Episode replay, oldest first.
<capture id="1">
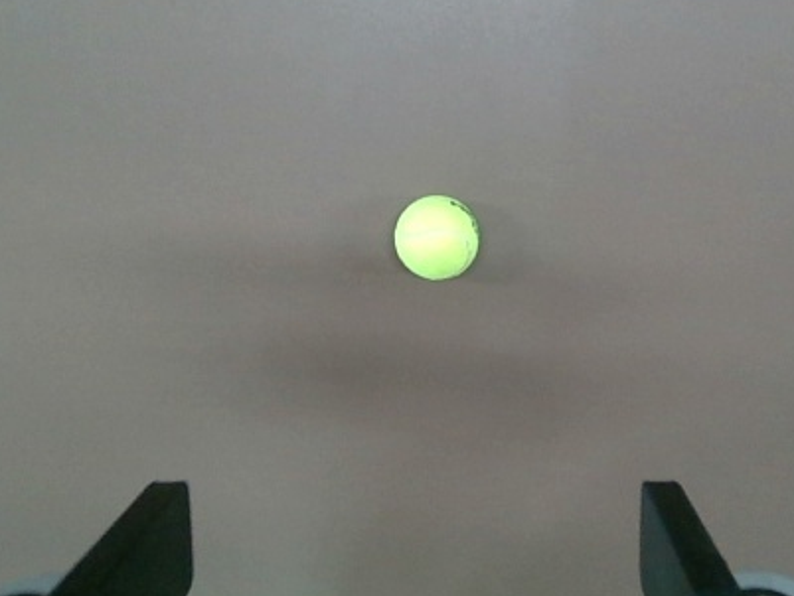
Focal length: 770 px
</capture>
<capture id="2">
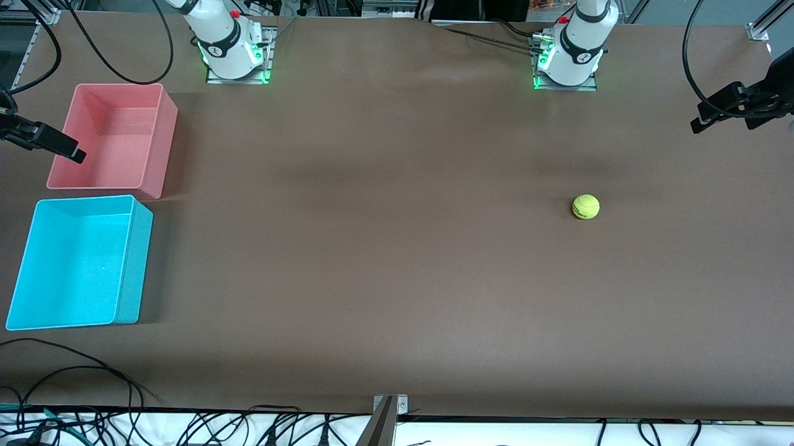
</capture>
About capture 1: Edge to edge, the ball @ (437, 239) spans 67 millimeters.
